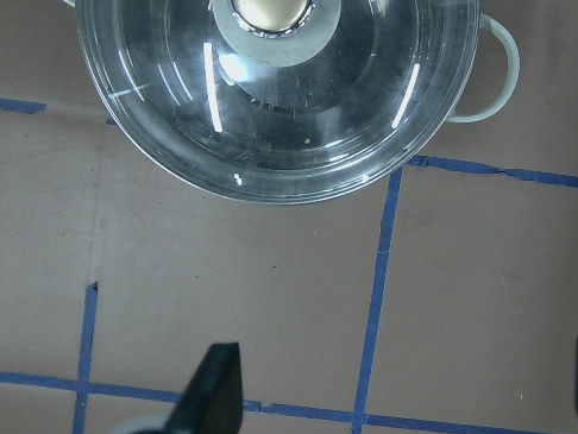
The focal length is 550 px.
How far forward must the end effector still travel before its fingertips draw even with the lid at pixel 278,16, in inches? 5.0 inches.
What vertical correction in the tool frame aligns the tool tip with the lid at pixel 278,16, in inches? Up by 4.4 inches.
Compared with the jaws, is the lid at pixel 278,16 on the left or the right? Left.
